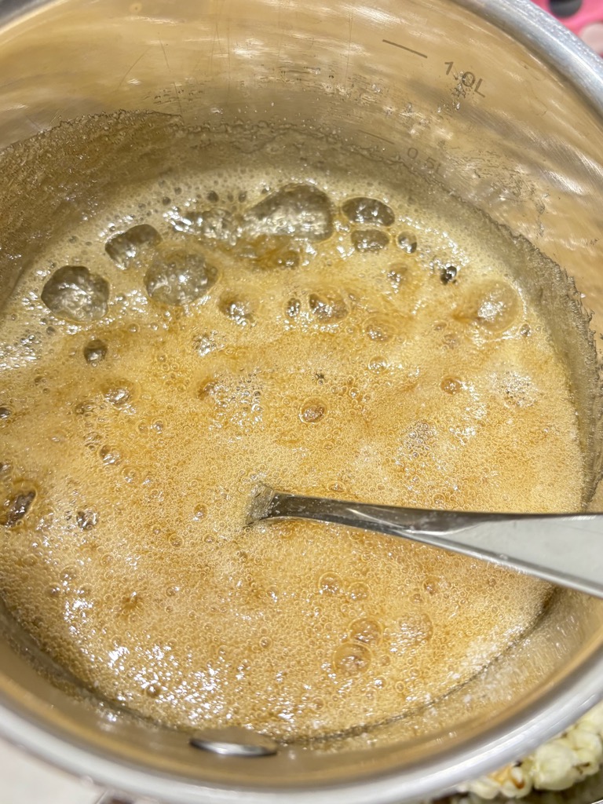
1. Quick question, how long is the large bubble at (x=293, y=213)? Answer in a sentence.
Measured end to end, the large bubble at (x=293, y=213) is approximately 2.7 centimetres.
2. Depth estimate for the large bubble at (x=293, y=213), please. Answer in a sentence.
Along the camera's viewing axis, the large bubble at (x=293, y=213) is 33.8 centimetres out.
3. How far does the white popcorn at (x=553, y=765) lie from the point of view of this shot? Answer in a sentence.
The estimated depth of the white popcorn at (x=553, y=765) from the camera is 30.0 centimetres.
